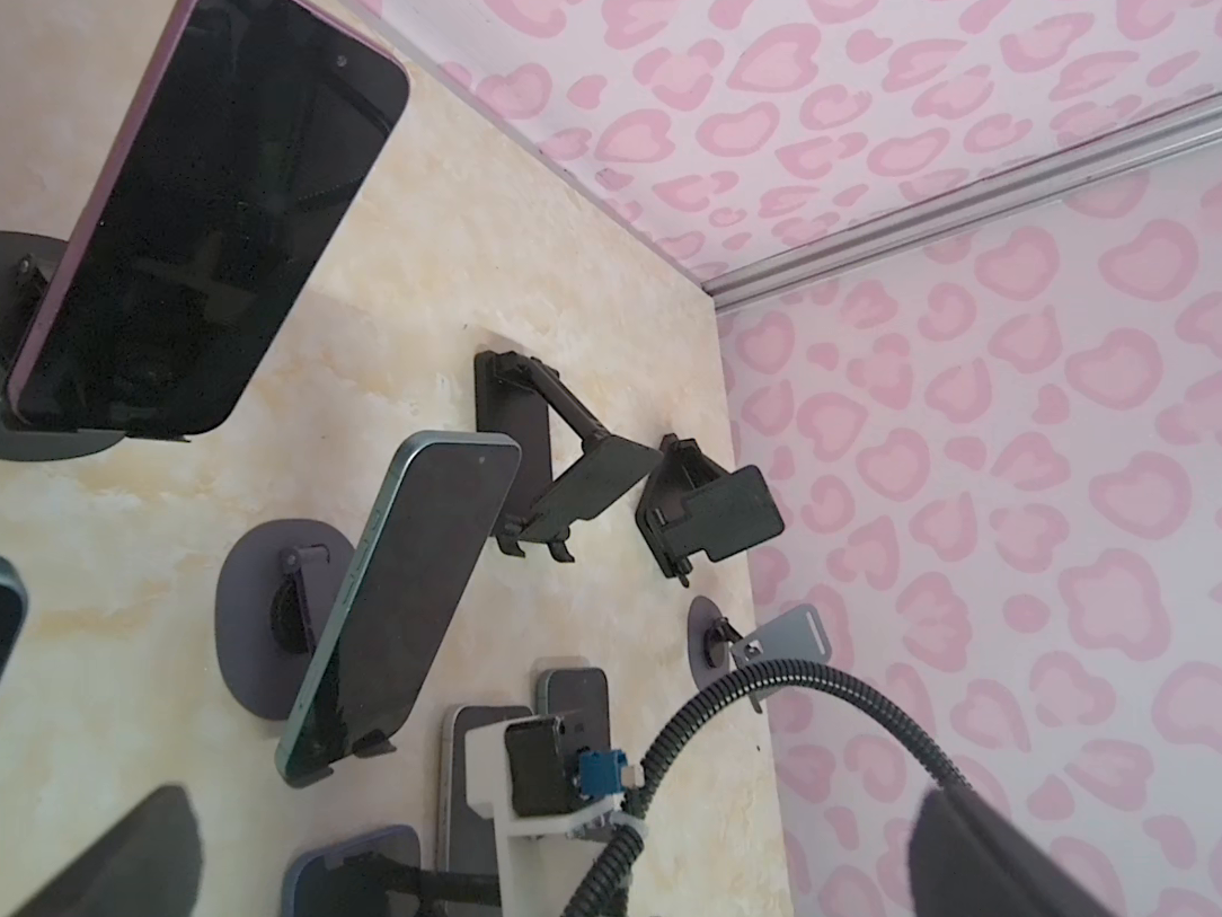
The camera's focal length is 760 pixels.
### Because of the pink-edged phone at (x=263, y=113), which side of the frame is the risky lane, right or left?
Left

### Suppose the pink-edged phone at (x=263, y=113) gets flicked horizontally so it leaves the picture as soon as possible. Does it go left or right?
Left

